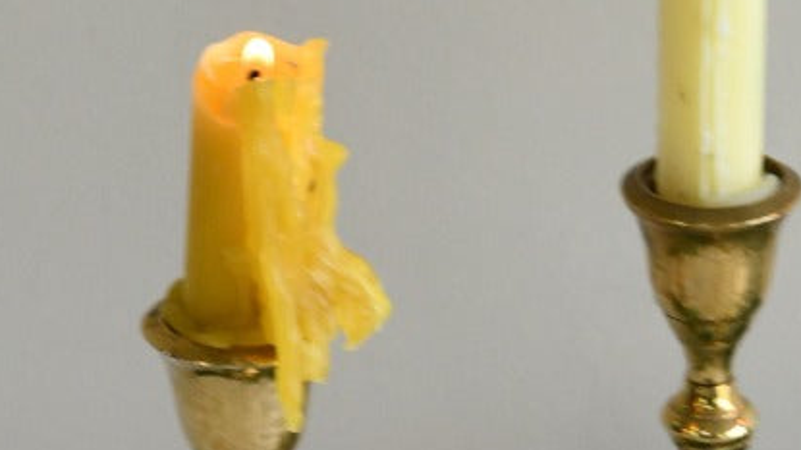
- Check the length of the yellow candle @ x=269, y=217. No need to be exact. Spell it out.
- Seven centimetres
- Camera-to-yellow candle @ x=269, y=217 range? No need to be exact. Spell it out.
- Sixty-seven centimetres
